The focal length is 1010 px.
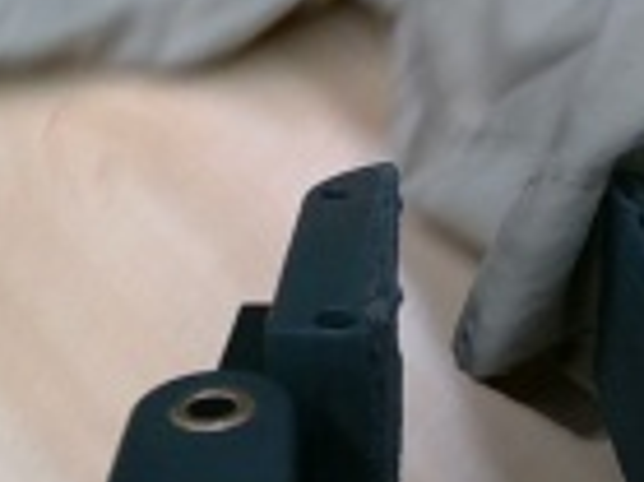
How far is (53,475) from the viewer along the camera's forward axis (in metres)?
0.203

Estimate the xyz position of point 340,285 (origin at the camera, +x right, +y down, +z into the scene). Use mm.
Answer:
(2, 4, 85)

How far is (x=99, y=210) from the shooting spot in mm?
238

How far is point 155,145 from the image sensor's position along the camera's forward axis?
0.247 m

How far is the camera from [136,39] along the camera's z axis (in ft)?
0.844

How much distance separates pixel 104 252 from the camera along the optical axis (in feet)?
0.759

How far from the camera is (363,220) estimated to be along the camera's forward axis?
0.097 m

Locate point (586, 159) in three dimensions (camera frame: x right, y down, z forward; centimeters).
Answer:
(3.2, -1.0, 12.0)

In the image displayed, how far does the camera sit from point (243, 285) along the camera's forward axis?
22.0 cm

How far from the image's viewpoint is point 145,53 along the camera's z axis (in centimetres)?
25.7

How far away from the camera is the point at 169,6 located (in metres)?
0.256
